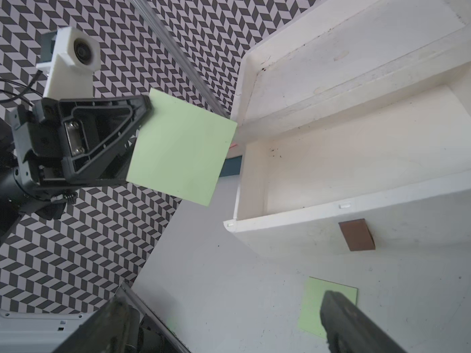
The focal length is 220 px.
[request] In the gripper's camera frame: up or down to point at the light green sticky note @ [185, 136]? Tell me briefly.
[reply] The gripper should go up.
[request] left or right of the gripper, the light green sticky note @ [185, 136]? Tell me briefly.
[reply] From what I can see, left.
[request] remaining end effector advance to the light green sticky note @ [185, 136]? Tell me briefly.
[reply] Something like 11.9 centimeters.
